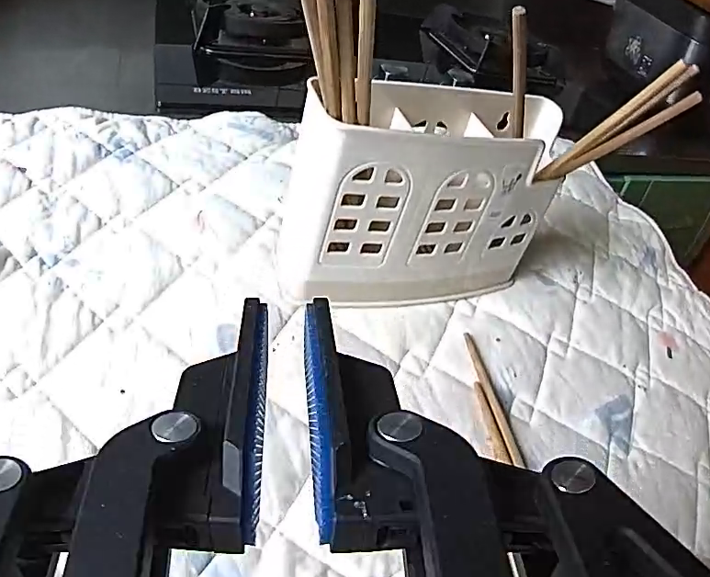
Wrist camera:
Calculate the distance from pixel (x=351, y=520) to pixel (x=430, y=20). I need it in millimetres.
Around 1016 mm.
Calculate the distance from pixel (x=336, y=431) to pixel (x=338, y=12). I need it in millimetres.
Around 209 mm.
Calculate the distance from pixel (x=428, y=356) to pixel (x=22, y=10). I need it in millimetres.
Around 800 mm.
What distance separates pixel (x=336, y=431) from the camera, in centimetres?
Somewhere near 8.2 cm.
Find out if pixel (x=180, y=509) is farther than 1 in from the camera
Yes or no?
Yes.
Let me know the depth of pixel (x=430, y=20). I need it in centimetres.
About 94.0 cm.
